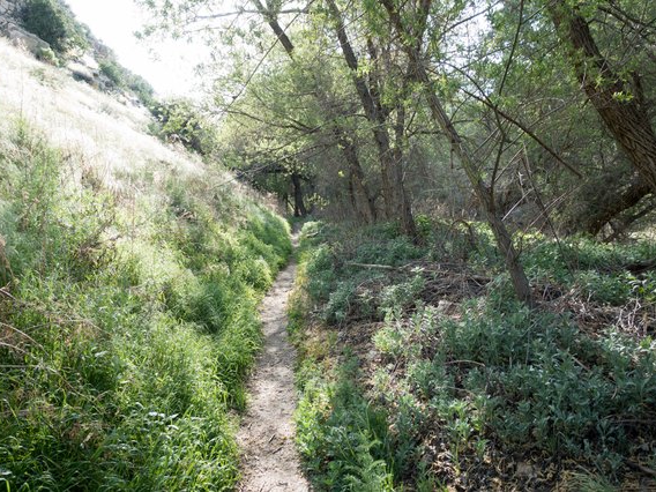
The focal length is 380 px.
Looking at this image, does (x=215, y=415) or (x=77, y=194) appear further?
(x=77, y=194)

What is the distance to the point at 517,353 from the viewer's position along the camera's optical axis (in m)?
3.66

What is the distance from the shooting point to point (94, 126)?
10.5m

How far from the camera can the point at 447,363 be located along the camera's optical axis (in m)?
3.84

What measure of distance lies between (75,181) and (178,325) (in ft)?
9.77

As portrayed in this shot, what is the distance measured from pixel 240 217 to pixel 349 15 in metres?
7.20

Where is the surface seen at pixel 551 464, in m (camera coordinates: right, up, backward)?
(1.55, -1.52, -2.64)

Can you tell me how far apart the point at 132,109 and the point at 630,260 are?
88.0 ft

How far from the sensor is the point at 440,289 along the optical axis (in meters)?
5.64

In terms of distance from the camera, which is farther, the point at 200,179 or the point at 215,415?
the point at 200,179

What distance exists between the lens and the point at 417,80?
4.51m

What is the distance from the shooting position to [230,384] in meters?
4.42

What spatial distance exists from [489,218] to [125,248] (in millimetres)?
4767

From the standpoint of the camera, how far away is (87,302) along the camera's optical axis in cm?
364

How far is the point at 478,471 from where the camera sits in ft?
9.09

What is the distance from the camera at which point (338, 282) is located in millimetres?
6924

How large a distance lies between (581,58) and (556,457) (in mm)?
3813

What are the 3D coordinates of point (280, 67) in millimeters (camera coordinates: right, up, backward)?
(-1294, 4796, -10060)

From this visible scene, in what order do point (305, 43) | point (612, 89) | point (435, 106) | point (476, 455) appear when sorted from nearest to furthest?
point (476, 455), point (435, 106), point (612, 89), point (305, 43)

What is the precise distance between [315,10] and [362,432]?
4650 millimetres

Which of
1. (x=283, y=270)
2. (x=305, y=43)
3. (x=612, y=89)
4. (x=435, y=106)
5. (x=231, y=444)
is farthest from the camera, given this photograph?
(x=283, y=270)

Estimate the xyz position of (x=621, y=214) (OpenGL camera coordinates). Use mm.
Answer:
(7503, 811, -9754)
